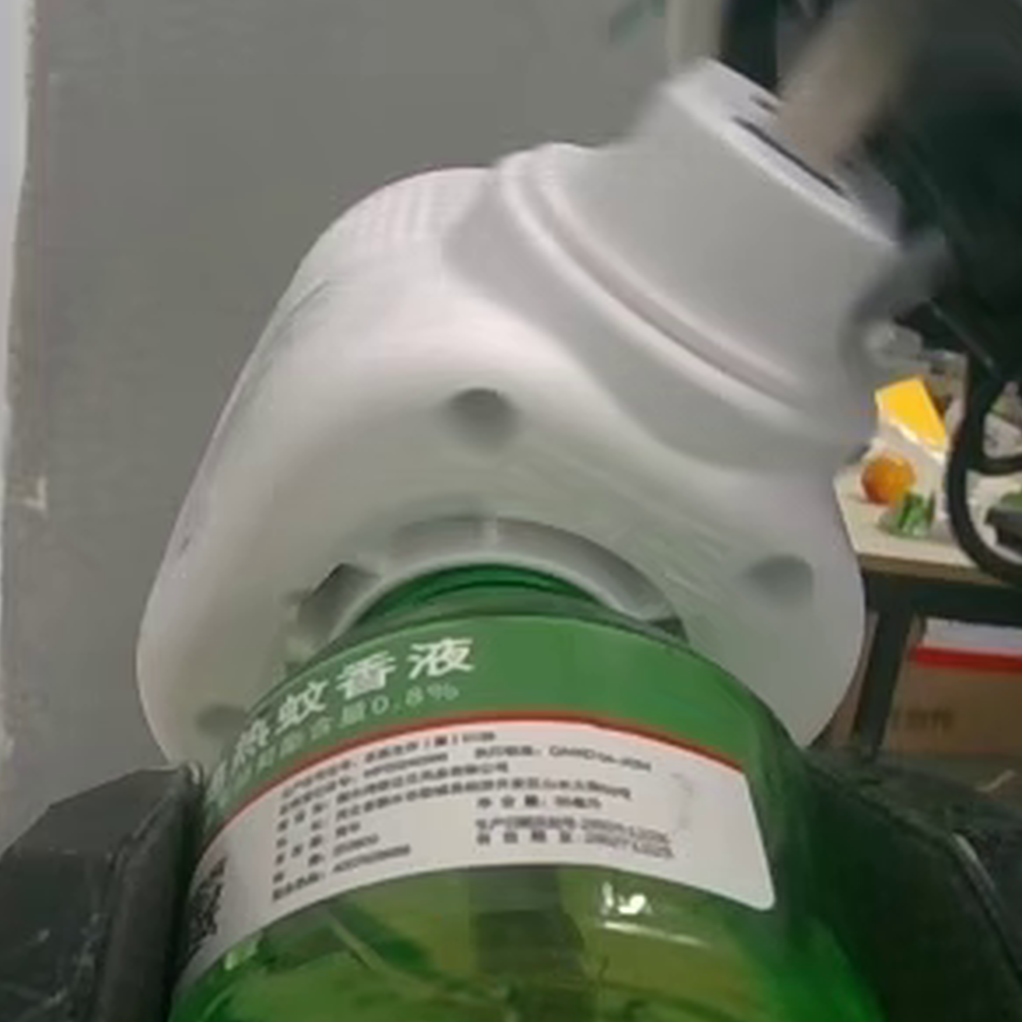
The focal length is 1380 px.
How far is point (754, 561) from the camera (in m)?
0.105
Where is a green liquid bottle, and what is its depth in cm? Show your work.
Pixel: (509, 971)
Opposite edges: (191, 897), (878, 1009)
Apparent size = √((878 - 191)² + (1009 - 897)²) = 696 px
Actual size ≈ 3.8 cm
Depth = focal length × actual size / apparent size = 1380 × 3.8 / 696 = 7.5 cm
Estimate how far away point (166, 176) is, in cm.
56.7
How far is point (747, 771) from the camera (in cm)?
7.9
